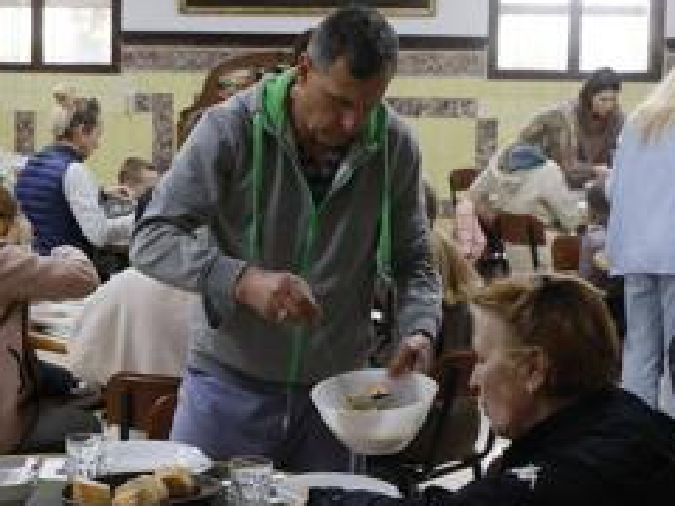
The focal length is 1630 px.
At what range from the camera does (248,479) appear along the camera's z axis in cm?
281

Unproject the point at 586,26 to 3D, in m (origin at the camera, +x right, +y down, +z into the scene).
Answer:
(2.04, -1.87, 13.68)

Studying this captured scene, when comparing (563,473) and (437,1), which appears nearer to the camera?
(563,473)

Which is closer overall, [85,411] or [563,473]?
[563,473]

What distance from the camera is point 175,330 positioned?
15.9 ft

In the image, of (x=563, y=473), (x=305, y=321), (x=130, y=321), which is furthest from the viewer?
(x=130, y=321)

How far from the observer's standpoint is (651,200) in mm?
6365

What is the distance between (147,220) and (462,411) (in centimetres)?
184

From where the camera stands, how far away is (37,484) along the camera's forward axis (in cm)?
311

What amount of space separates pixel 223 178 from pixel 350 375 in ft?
2.12

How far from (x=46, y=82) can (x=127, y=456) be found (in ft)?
35.4

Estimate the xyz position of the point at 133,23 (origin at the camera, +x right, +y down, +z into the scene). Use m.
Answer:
(-1.70, -1.92, 13.55)

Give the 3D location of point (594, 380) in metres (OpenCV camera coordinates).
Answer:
(0.39, 0.20, 2.54)

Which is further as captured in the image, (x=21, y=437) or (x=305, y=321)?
(x=21, y=437)

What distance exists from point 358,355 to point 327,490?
0.90 m

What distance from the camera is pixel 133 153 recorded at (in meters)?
13.6

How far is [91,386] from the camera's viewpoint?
17.9 ft

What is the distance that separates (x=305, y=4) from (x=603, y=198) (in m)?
5.26

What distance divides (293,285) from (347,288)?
13.7 inches

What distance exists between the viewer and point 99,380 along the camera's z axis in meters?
4.95

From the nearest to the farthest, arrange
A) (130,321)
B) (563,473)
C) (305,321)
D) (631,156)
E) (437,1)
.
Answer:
(563,473) → (305,321) → (130,321) → (631,156) → (437,1)

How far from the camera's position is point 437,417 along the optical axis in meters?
4.95

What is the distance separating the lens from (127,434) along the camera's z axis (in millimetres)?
4559
